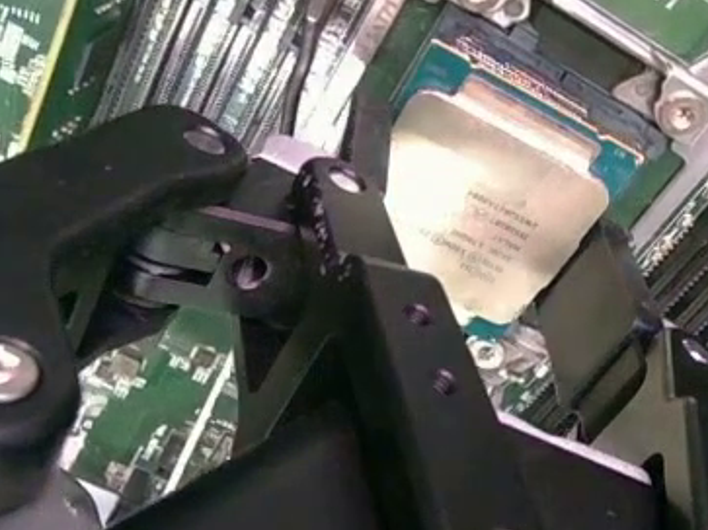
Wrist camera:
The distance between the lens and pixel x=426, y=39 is 0.146 m.
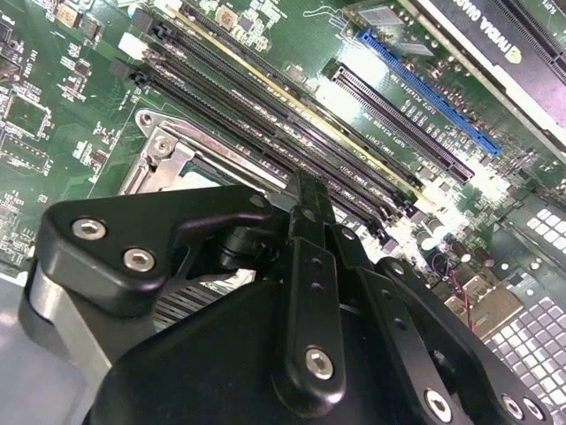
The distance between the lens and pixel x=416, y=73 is 0.142 m.
